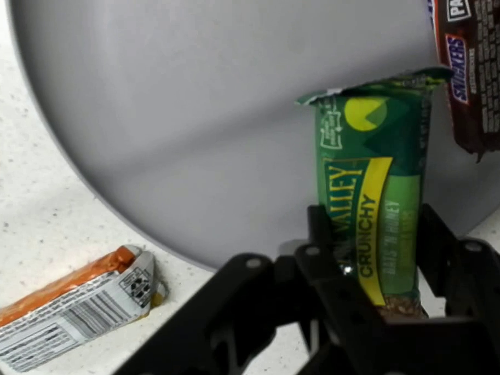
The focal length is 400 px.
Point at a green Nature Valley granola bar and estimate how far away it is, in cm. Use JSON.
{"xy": [372, 116], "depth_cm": 14.3}
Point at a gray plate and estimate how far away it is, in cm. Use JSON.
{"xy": [170, 76], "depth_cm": 20.1}
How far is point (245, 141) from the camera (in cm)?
21.4
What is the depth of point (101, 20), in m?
0.191
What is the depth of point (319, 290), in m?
0.100
